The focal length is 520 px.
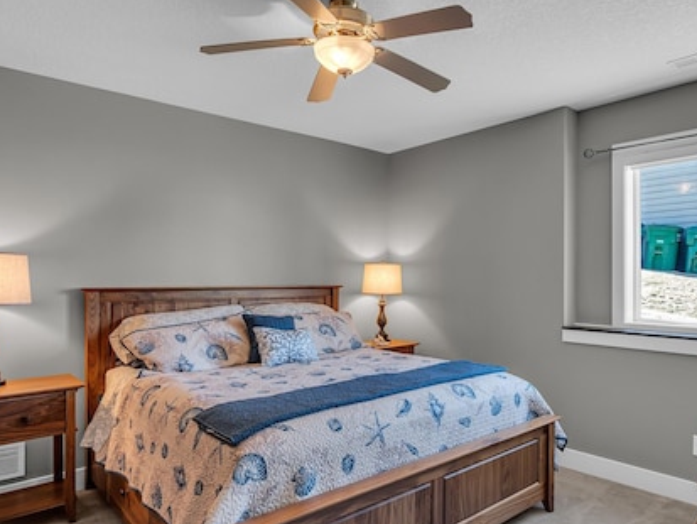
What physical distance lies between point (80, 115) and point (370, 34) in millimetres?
2336

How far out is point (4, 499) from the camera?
306 centimetres

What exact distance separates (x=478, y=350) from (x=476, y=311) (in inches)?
12.8

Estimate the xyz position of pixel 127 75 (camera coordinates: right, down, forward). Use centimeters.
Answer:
(-131, -112, 342)

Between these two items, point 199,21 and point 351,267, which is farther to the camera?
point 351,267

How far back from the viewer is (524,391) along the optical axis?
2.83m

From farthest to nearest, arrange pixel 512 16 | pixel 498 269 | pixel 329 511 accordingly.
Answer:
1. pixel 498 269
2. pixel 512 16
3. pixel 329 511

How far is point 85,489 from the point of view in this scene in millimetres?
3493

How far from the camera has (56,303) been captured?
11.5ft

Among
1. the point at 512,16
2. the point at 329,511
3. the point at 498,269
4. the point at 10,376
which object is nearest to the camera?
the point at 329,511

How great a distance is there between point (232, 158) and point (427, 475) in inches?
115

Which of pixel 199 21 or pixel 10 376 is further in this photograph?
pixel 10 376

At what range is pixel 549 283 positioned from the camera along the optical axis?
365 centimetres

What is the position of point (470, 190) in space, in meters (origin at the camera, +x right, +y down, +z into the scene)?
(1.04, -0.60, 4.31)

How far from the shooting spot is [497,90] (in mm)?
3343

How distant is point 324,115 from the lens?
4.07 m

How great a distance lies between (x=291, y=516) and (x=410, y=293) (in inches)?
125

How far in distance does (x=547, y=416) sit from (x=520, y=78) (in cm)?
204

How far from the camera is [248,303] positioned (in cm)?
413

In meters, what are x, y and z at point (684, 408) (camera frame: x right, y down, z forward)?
(2.05, 0.89, 2.88)

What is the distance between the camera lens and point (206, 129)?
162 inches

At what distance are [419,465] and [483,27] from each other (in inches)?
82.6
